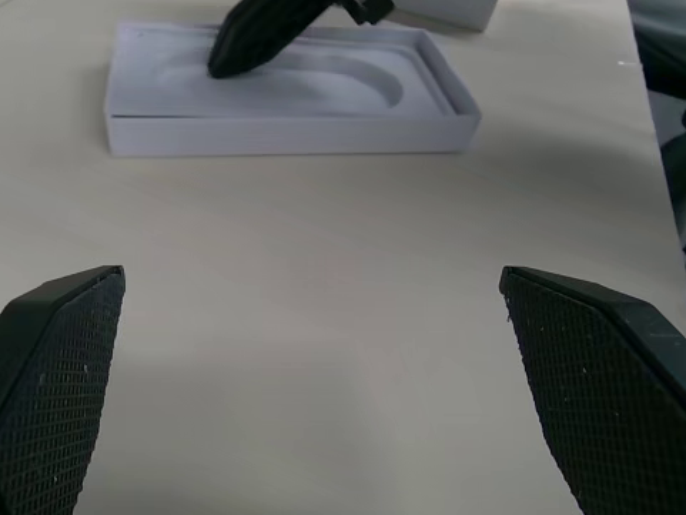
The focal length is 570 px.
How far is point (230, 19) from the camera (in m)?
0.279
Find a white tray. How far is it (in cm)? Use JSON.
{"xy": [368, 90], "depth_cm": 29.7}
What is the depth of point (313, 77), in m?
0.299
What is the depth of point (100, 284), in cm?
9.1
